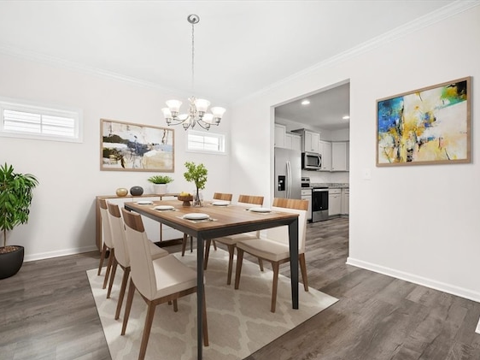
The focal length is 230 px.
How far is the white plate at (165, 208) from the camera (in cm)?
228.3
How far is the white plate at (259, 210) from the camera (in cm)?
219.9
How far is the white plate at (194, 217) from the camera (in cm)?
175.7
